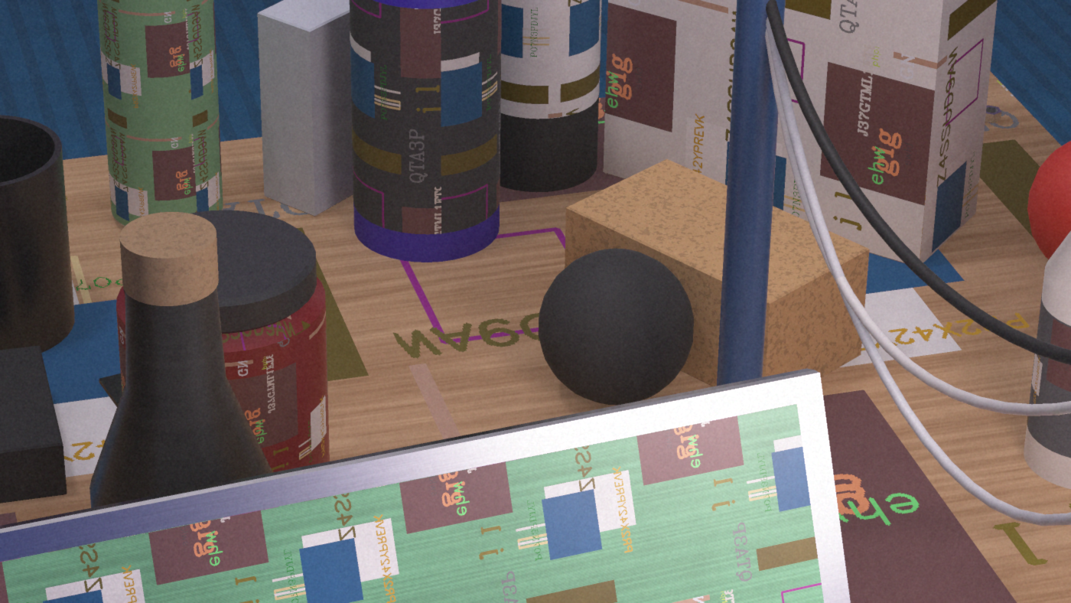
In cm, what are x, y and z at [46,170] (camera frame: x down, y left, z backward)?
(-5.6, 21.0, -126.5)

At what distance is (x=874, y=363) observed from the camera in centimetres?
104.1

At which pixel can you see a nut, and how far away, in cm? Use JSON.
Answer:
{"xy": [993, 114], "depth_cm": 150.6}

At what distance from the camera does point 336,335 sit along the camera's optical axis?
131.7 cm

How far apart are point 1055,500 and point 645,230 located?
0.215 meters

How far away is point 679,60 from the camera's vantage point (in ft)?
4.594

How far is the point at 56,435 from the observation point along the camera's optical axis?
1197 millimetres

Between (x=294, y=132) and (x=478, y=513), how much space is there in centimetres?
55.1

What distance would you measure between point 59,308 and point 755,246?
0.345 m

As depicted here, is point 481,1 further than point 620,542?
Yes

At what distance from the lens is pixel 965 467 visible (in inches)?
48.48

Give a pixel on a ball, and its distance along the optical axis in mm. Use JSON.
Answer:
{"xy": [616, 326], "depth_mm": 1228}

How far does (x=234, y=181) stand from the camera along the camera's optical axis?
4.732ft

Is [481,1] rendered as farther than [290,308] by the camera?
Yes

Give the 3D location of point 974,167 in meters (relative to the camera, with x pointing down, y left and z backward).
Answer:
(-0.064, -0.209, -1.404)

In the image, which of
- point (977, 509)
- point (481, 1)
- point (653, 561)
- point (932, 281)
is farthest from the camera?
point (481, 1)

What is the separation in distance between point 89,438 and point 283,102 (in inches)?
8.87

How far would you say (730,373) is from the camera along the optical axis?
1.152m

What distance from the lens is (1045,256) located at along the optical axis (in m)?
1.363
